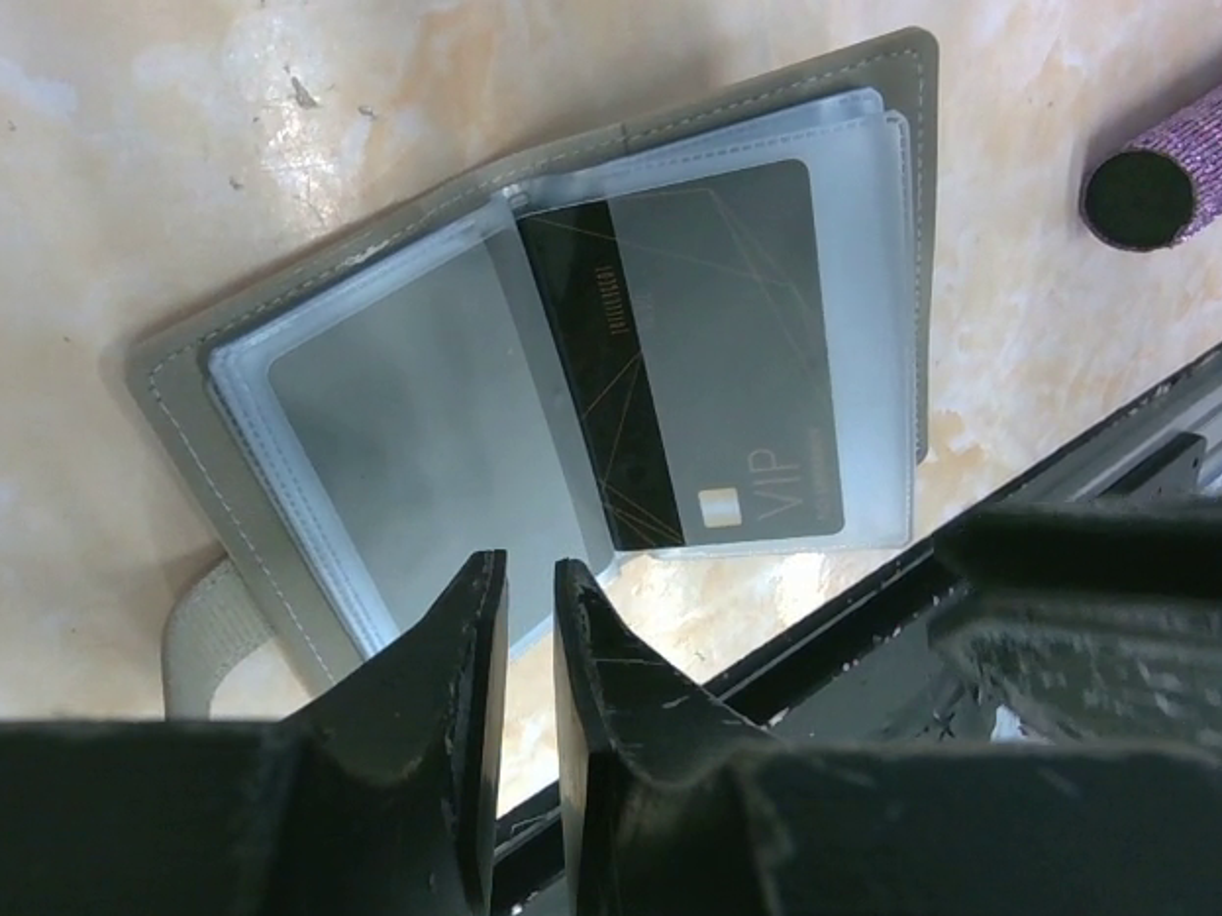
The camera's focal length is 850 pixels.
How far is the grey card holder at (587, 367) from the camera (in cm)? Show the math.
True size ≈ 9.2 cm
Edge pixels: (514, 155), (641, 551)
Size in the image = √((641 - 514)² + (551 - 155)²) = 416 px
Distance = focal length × true size / size in the image = 850 × 9.2 / 416 = 18.8 cm
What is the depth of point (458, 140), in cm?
15.4
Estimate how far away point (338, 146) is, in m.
0.142
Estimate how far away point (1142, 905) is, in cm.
2.9
